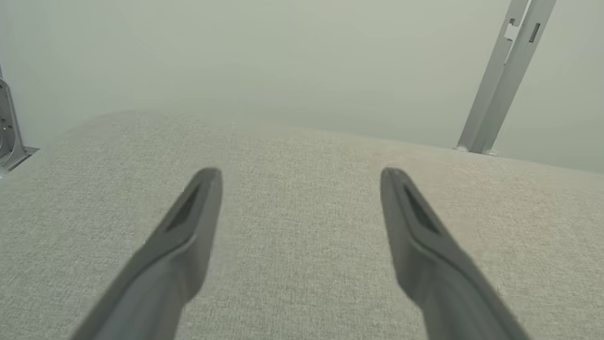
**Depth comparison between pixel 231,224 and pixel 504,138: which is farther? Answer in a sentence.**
That would be pixel 504,138.

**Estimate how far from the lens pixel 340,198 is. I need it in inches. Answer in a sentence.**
That's 14.8 in.

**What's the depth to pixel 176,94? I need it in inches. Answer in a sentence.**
Its depth is about 31.7 in.

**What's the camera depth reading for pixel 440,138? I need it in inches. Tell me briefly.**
Looks like 32.7 in.

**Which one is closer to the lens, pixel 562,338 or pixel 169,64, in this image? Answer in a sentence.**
The closer one is pixel 562,338.

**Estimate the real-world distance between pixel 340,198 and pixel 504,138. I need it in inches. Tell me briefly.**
Straight line: 23.6 in.

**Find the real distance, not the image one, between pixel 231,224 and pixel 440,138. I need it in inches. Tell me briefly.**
~24.4 in

